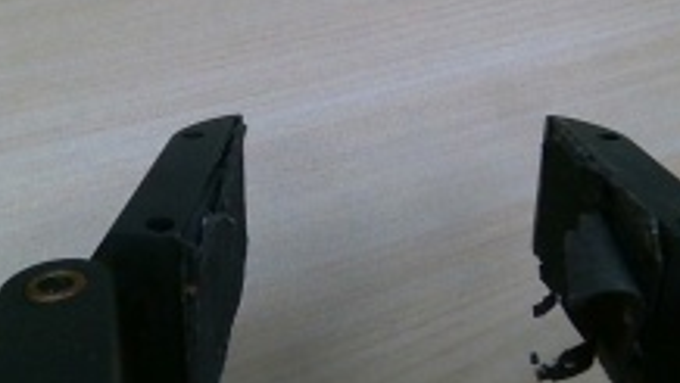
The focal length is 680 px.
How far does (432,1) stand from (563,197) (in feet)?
0.271

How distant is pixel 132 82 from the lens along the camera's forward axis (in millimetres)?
149

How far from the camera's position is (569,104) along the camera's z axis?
0.511 ft

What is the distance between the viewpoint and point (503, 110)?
15.4cm

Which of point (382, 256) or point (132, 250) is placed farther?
point (382, 256)

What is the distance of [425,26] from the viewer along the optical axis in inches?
6.33

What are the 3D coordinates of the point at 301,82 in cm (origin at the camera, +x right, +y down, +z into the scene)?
(-0.9, -2.5, 15.2)

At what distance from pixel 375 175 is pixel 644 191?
7.0 cm

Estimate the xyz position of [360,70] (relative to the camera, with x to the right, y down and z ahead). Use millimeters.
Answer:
(5, -28, 155)

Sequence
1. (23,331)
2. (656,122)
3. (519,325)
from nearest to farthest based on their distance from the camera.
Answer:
1. (23,331)
2. (519,325)
3. (656,122)

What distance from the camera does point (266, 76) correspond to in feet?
0.498

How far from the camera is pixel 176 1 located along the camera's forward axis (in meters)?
0.158

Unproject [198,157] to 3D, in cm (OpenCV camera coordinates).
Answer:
(-1.9, -0.5, 8.9)

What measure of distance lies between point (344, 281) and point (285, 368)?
0.020 metres

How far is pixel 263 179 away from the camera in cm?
14.2

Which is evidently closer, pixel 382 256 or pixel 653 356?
pixel 653 356

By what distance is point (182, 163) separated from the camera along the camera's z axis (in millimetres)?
87

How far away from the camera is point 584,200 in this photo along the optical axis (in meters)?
0.091

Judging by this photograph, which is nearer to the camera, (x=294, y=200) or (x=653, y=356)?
(x=653, y=356)

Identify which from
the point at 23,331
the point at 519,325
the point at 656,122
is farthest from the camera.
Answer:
the point at 656,122

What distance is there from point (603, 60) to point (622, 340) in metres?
0.099

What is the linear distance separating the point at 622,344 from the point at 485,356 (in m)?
0.054

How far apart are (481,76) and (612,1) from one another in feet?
0.144
